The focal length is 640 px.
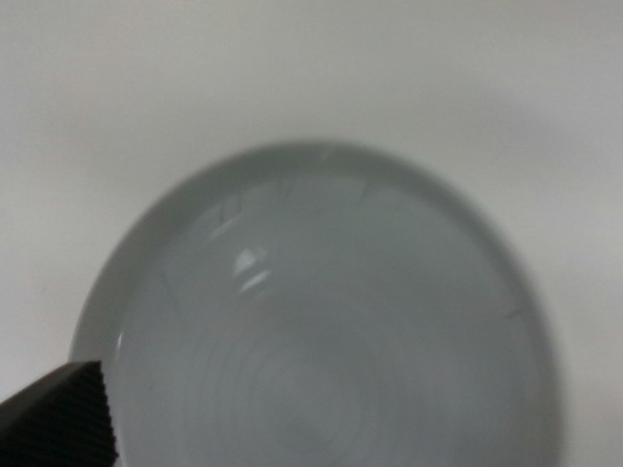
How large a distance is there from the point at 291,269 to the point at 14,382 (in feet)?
0.410

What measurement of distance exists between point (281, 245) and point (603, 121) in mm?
123

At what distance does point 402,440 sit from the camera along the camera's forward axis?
217 mm

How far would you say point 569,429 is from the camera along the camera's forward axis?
0.213 meters

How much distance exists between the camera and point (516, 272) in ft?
0.726

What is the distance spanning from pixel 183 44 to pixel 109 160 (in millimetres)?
56

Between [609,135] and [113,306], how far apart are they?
0.617 feet

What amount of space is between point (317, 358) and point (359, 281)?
0.031m

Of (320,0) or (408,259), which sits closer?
(408,259)

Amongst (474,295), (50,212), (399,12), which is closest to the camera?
(474,295)

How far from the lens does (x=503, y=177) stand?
23.0 centimetres

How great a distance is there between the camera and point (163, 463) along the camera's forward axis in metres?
0.240

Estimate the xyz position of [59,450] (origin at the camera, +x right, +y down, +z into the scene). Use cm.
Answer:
(-3.7, 3.2, 10.0)

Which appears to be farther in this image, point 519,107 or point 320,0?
point 320,0

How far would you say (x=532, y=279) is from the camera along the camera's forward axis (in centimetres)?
22.2

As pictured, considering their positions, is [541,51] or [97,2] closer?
[541,51]

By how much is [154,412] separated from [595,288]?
6.44 inches

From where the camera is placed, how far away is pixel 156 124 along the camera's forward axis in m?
0.267

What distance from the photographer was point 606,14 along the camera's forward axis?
0.224 m

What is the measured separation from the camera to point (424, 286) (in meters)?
0.222

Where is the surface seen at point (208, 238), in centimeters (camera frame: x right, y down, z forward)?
(-3.8, 0.2, 24.4)

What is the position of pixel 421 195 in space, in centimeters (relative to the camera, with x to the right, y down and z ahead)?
(4.0, -1.4, 23.4)

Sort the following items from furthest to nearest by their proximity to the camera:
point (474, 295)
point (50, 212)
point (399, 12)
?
point (50, 212) > point (399, 12) > point (474, 295)
